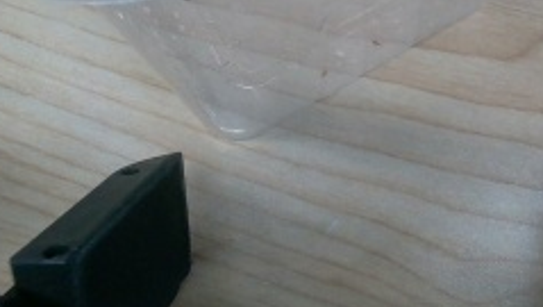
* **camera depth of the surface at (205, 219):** 111 millimetres
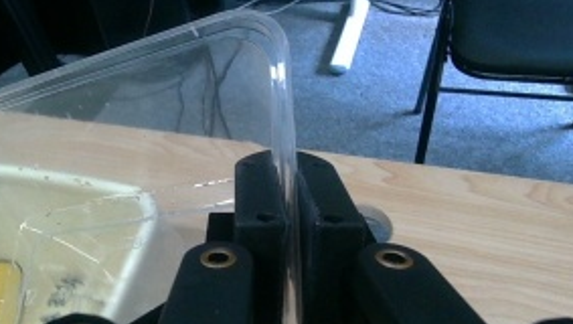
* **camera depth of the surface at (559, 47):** 853 millimetres
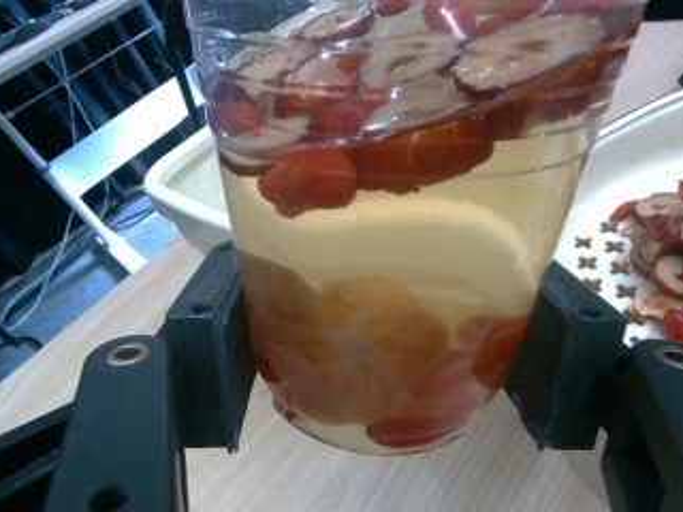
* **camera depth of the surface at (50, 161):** 1677 millimetres
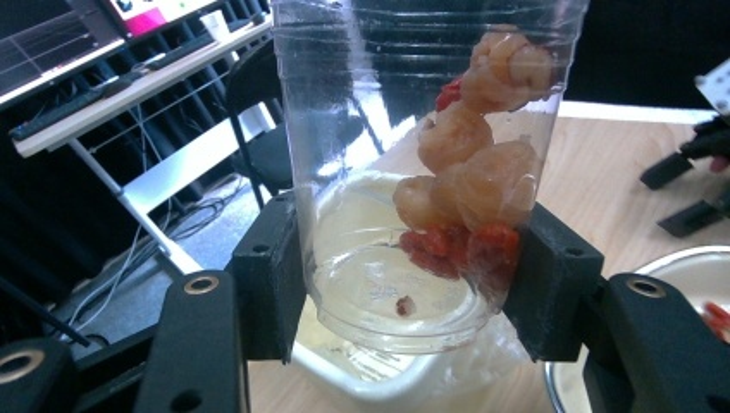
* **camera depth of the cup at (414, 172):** 72 millimetres
